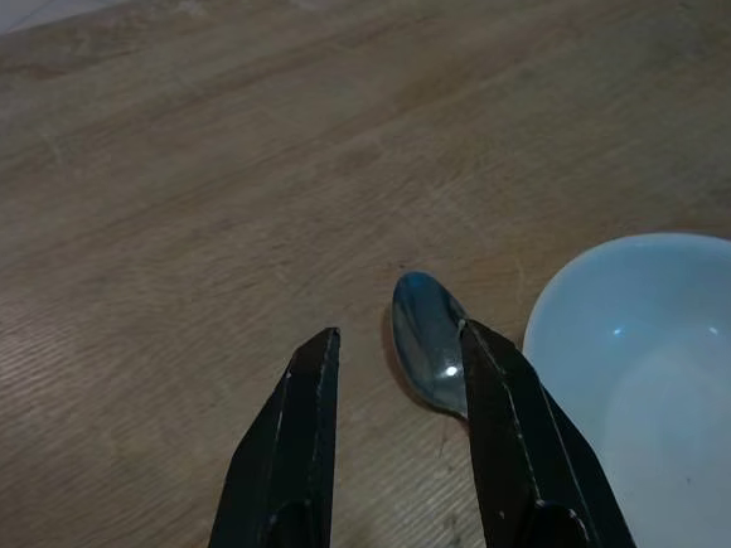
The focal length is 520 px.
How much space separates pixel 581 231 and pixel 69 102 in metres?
0.310

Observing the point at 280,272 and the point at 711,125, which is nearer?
the point at 280,272

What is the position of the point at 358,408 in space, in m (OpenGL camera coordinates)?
(-0.002, -0.053, -0.203)

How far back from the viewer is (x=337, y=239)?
25.8 centimetres

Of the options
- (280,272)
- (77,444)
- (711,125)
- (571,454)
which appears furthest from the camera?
(711,125)

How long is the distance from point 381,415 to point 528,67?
272mm

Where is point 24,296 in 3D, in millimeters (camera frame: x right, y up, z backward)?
(-152, -10, -233)

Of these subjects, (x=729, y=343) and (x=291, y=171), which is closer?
(x=729, y=343)

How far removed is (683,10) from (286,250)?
1.250 feet

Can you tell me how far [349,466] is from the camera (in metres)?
0.189

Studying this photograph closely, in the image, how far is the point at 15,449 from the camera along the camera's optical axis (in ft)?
0.625

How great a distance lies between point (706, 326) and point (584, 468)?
0.597 feet

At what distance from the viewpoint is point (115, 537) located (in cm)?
17.3

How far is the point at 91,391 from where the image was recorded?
0.205 metres

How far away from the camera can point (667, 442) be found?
19.3 cm

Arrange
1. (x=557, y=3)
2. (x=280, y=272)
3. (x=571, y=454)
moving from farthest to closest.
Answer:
(x=557, y=3)
(x=280, y=272)
(x=571, y=454)

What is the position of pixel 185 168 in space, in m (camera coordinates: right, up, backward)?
(-0.099, 0.058, -0.288)

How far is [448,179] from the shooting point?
28.7 centimetres

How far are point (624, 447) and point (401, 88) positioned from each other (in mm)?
246

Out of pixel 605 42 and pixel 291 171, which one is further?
pixel 605 42

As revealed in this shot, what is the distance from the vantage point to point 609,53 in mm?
373

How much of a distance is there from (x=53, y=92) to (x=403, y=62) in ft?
0.746

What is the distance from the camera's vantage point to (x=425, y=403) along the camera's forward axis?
205 millimetres
